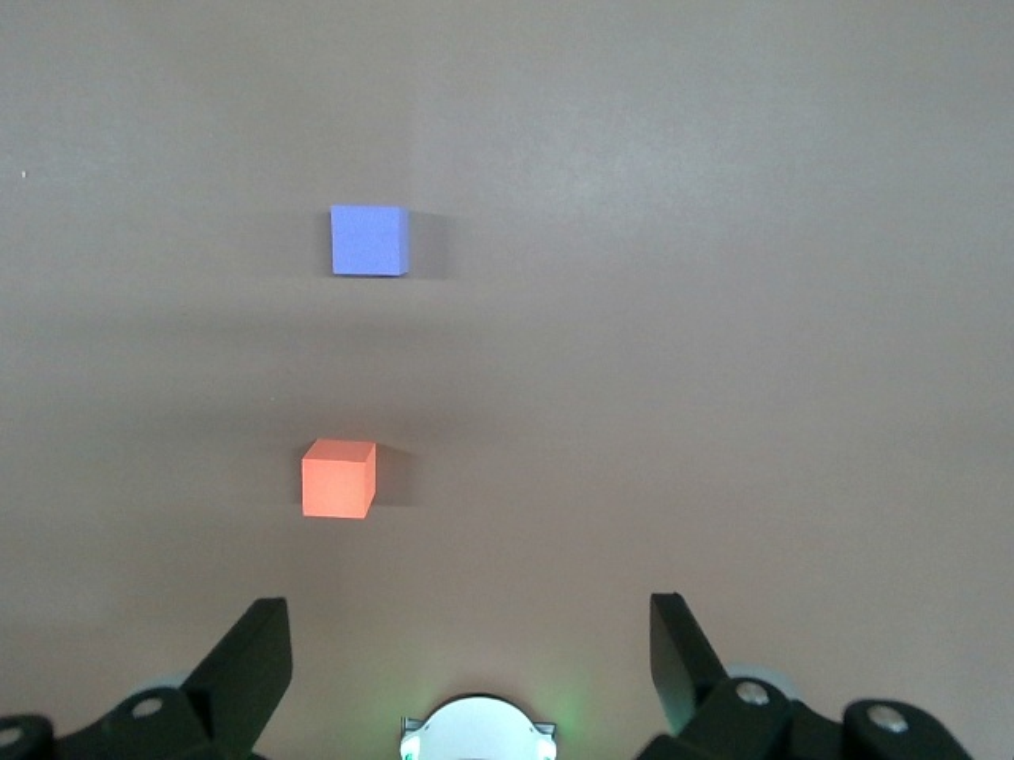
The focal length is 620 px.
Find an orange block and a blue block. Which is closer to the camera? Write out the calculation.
Orange block: at (339, 467), depth ≈ 60.3 cm
Blue block: at (368, 233), depth ≈ 54.5 cm
Compare the depths: 54.5 < 60.3
Closer to the camera: blue block
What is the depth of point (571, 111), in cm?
57.8
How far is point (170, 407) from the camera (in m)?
0.643
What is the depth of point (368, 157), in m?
0.585
